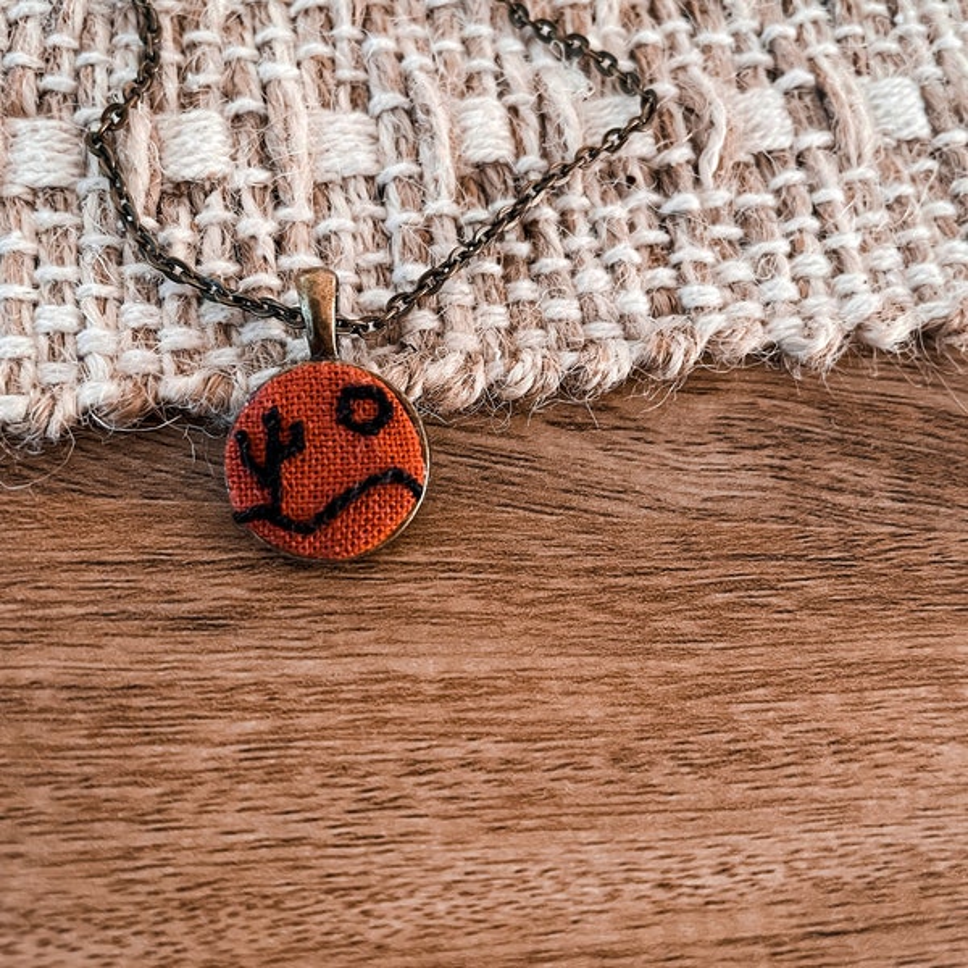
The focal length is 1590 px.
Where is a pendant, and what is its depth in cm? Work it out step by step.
Position in the image: (326, 450)
Edges: (320, 270), (329, 560)
Size in pixels = sqrt((329 - 320)**2 + (560 - 270)**2) = 290 px
Physical size ~ 3.1 cm
Depth = focal length * physical size / size in pixels = 1590 * 3.1 / 290 = 17.0 cm
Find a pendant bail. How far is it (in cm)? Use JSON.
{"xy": [318, 310], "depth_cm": 17.3}
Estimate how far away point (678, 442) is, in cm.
18.4
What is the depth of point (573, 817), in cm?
16.6
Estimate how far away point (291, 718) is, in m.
0.17
